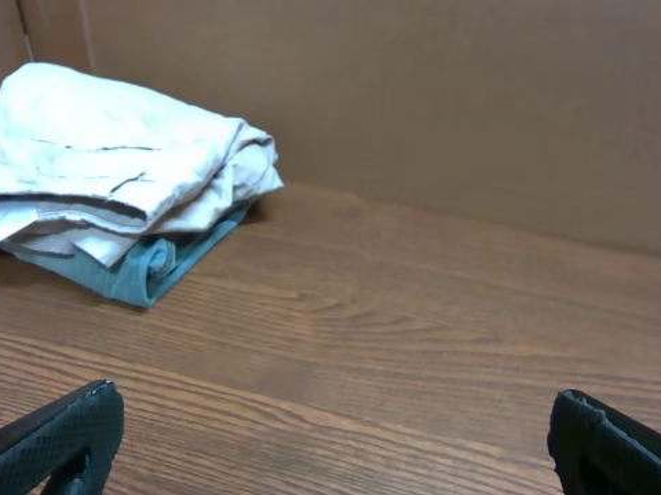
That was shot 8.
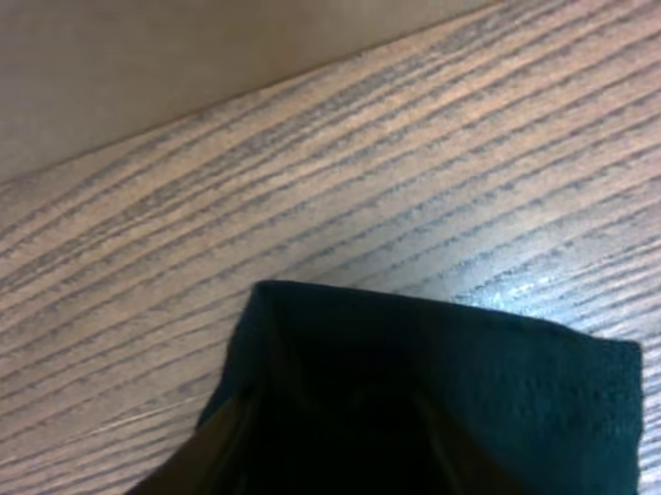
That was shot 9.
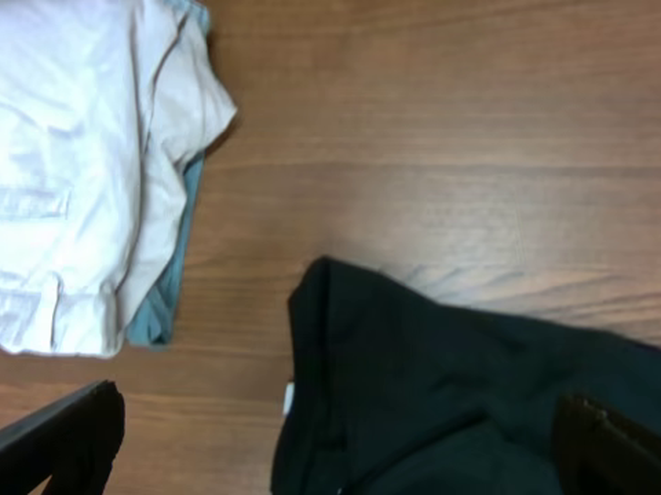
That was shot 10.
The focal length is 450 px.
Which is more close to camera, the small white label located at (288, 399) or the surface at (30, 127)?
the surface at (30, 127)
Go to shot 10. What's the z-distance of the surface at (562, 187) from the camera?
378 millimetres
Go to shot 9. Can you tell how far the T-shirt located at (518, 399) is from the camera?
99 millimetres
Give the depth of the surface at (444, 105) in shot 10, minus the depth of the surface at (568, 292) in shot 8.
-84 millimetres
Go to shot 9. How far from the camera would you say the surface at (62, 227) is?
138 millimetres
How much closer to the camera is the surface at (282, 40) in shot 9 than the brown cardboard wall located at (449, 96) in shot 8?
405 millimetres
